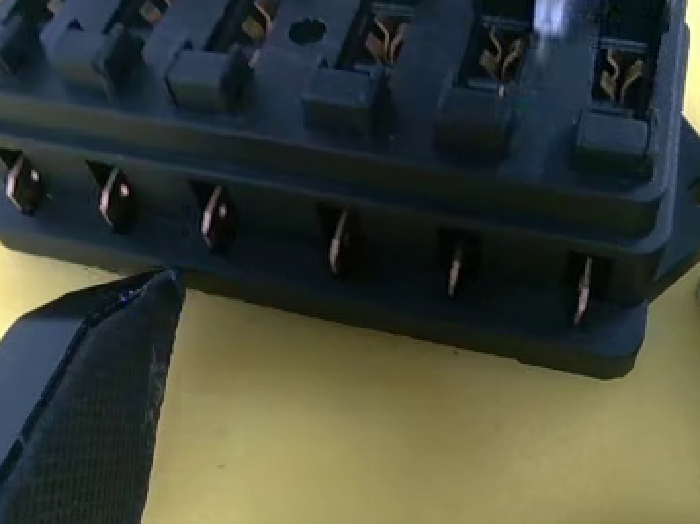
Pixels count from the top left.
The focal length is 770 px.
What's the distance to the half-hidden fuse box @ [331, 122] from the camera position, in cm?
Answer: Maybe 8 cm.
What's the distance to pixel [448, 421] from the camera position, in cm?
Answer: Maybe 10 cm.
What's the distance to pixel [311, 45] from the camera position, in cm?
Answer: Maybe 9 cm.
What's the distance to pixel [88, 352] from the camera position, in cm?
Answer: Maybe 7 cm.
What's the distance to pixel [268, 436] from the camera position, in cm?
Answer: Maybe 10 cm.
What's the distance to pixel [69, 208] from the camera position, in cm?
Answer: Maybe 10 cm.
